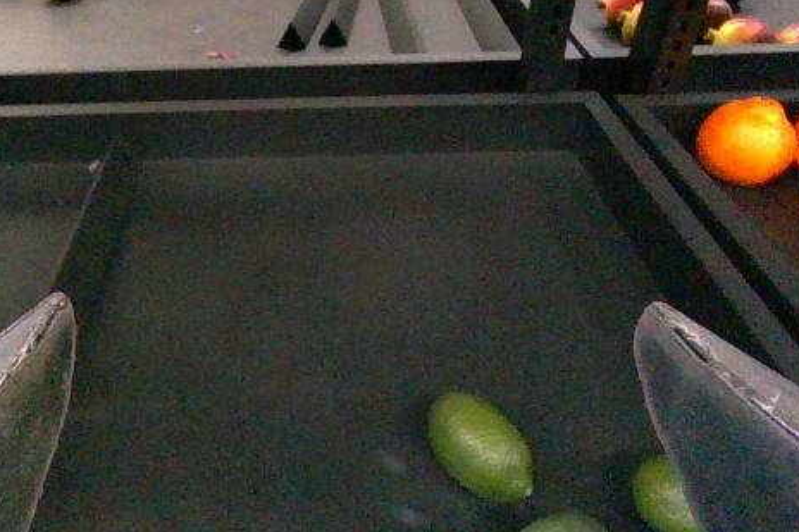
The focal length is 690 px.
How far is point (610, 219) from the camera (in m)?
0.74
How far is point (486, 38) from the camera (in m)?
1.09
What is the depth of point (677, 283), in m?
0.63
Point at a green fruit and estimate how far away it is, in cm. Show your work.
Location: (479, 446)
Endpoints: (453, 477), (508, 422)
Size in pixels = √((508 − 453)² + (477 − 422)²) = 78 px
Actual size ≈ 5.5 cm
Depth = focal length × actual size ÷ size in pixels = 690 × 5.5 ÷ 78 = 48.7 cm
